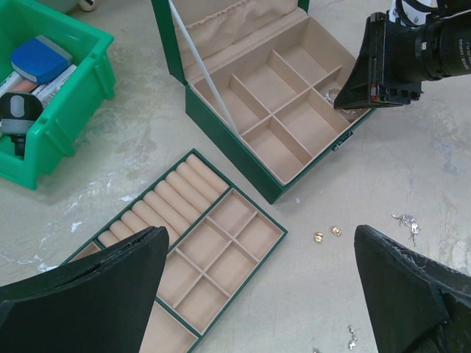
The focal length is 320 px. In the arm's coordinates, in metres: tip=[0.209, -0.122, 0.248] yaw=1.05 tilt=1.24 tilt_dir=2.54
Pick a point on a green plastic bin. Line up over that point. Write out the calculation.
Green plastic bin: pixel (12, 20)
Where the gripper would land: (219, 280)
Offset right in the image ~ -0.252 m
Offset up in the image ~ 0.260 m
Image right, in the arm's axes = (cos(yaw), sin(yaw)) = (cos(1.05), sin(1.05)) = (0.498, 0.867)
Image up, in the arm's axes = (-sin(yaw), cos(yaw)) = (-0.867, 0.498)
Move = offset right * image right + offset up * image up = -0.252 * (0.498, 0.867) + 0.260 * (-0.867, 0.498) = (-0.351, -0.089) m
Target = tip + move = (0.209, -0.122) + (-0.351, -0.089) = (-0.142, -0.211) m
Distance to move = sqrt((-0.351)**2 + (-0.089)**2) = 0.362 m
Lined up to begin with (within 0.02 m)? 0.362 >= 0.02, so no
